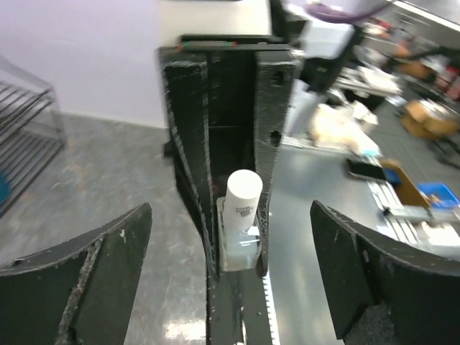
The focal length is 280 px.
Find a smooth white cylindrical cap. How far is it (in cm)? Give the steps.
Pixel: (245, 185)
Edges: (226, 199), (257, 204)
Size in pixels = √((257 - 226)² + (204 - 199)²) = 31 px
Actual size ≈ 1.4 cm
Depth = focal length × actual size / size in pixels = 280 × 1.4 / 31 = 12.6 cm
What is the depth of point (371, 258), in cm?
8.6
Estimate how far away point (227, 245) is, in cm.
14.7
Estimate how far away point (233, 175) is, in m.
0.125
